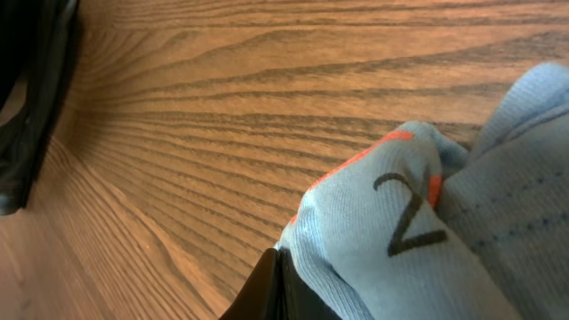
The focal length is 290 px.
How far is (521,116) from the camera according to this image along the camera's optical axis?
75mm

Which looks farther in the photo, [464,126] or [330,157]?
[330,157]

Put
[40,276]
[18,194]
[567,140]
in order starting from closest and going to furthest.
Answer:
1. [567,140]
2. [40,276]
3. [18,194]

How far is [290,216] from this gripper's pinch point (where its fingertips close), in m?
0.025

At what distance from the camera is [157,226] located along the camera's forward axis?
17.2cm

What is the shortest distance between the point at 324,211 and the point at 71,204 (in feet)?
0.886

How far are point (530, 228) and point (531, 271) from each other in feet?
0.034

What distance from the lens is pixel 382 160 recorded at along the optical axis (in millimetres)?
80

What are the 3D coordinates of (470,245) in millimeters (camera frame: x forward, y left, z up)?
(76, -50, -23)

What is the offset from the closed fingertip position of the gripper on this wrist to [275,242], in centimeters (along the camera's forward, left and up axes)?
(2.4, 0.3, 0.0)

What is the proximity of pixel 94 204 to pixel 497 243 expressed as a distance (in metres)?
0.259

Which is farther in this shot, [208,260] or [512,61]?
[208,260]

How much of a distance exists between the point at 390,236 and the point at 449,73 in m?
0.055

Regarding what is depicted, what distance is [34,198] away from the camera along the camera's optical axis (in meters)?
0.332

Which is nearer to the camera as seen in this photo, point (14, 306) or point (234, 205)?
point (234, 205)

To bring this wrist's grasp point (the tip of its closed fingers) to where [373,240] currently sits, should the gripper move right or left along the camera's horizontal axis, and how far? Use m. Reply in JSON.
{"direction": "right", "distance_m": 0.023}

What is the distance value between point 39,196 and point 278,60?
343 mm

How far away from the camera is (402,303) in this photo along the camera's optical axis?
6.5cm

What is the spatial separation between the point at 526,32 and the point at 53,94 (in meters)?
0.417

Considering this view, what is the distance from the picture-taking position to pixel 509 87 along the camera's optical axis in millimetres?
79

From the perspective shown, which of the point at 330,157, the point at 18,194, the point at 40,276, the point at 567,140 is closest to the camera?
the point at 567,140

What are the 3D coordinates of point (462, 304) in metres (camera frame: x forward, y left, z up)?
(0.061, -0.038, -0.031)

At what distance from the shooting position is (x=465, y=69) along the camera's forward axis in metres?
0.086

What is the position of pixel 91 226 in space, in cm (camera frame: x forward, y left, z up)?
(22.9, 15.3, -5.4)

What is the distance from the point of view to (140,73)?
213 mm

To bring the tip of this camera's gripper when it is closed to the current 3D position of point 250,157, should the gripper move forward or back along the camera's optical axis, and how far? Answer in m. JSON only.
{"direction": "forward", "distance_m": 0.039}

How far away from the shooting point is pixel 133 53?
225 millimetres
